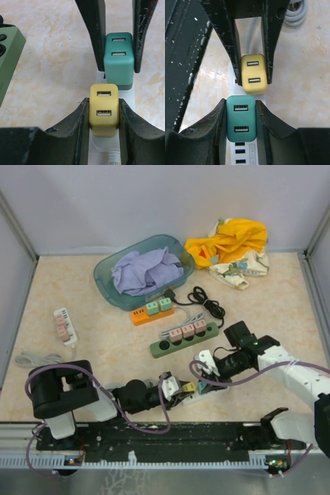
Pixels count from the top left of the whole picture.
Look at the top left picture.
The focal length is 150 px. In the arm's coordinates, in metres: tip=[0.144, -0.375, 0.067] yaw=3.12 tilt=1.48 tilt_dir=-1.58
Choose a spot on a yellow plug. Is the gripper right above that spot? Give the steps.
Yellow plug: at (103, 116)
Going straight down, the gripper lands at: (104, 101)
Error right in the picture ≈ 0.002 m
Error up in the picture ≈ -0.024 m
Picture right, in the arm's axes = (cos(yaw), sin(yaw)) = (cos(3.12), sin(3.12)) = (-1.000, 0.022)
Picture up, in the arm's axes = (-sin(yaw), cos(yaw)) = (-0.022, -1.000)
Move = error right · picture right + error up · picture up = 0.002 · (-1.000, 0.022) + (-0.024) · (-0.022, -1.000) = (-0.001, 0.024) m
Goal = tip + move = (0.144, -0.375) + (-0.001, 0.024) = (0.143, -0.351) m
Distance to move = √((-0.001)² + 0.024²) = 0.024 m
Lined up (within 0.02 m)? 0.024 ≥ 0.02, so no
